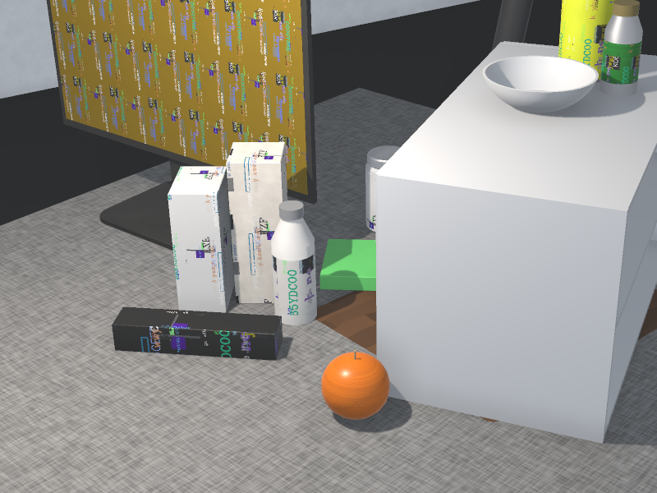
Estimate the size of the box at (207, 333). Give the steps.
Real size ~ 20.6 cm
Edges: (111, 327), (282, 338)
Apparent size = sqrt((282 - 111)**2 + (338 - 327)**2) = 171 px
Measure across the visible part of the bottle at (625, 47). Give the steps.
Real size ~ 4.2 cm
Edges: (604, 46), (640, 49)
Apparent size = sqrt((640 - 604)**2 + (49 - 46)**2) = 36 px
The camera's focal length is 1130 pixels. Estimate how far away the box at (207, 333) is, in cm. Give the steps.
Distance from the camera = focal length * real size / apparent size = 1130 * 20.6 / 171 = 136.1 cm
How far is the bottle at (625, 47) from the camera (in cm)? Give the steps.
Distance from the camera = focal length * real size / apparent size = 1130 * 4.2 / 36 = 131.8 cm
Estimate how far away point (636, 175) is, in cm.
114.4
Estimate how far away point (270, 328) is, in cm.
134.6
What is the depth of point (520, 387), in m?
1.203
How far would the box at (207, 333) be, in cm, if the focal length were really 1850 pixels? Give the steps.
Distance from the camera = focal length * real size / apparent size = 1850 * 20.6 / 171 = 222.9 cm
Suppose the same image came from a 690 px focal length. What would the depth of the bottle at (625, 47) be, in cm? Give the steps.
Distance from the camera = focal length * real size / apparent size = 690 * 4.2 / 36 = 80.5 cm
